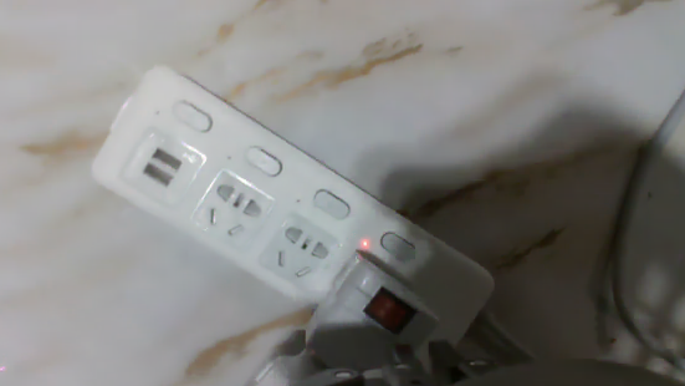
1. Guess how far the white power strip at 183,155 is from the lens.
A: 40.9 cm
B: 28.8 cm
B
